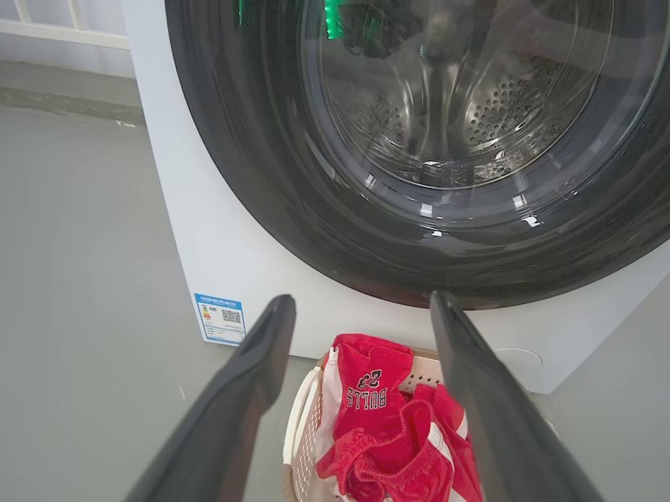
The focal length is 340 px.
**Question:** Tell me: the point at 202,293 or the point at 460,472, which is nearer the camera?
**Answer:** The point at 460,472.

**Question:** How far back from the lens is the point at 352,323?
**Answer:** Approx. 48.0 centimetres.

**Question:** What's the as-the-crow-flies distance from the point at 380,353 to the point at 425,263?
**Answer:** Approx. 14.1 centimetres.

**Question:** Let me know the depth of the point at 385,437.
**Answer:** Approx. 38.2 centimetres.

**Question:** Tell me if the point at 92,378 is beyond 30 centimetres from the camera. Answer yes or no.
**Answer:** Yes.

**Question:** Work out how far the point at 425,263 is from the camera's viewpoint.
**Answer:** Approx. 39.3 centimetres.

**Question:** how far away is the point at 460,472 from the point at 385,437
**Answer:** Approx. 9.1 centimetres.

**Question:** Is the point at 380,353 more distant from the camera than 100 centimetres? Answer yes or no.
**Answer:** No.

